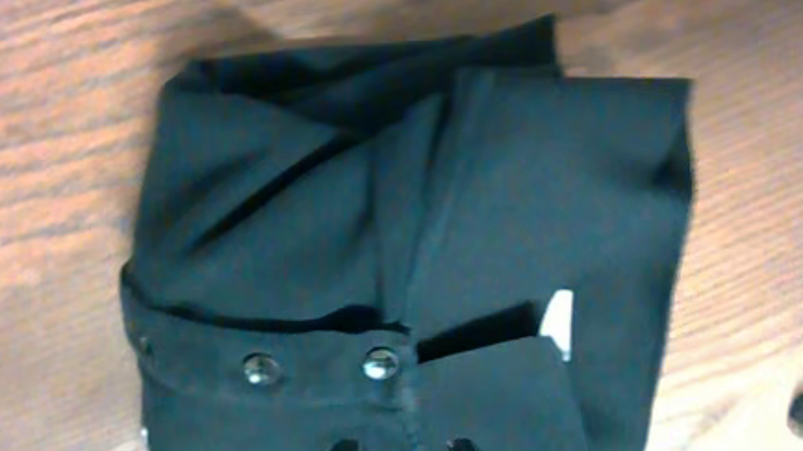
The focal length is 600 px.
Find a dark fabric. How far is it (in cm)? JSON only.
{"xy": [395, 184], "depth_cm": 19.0}
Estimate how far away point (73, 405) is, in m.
0.25
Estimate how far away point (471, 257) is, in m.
0.19
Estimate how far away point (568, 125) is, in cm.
18.5
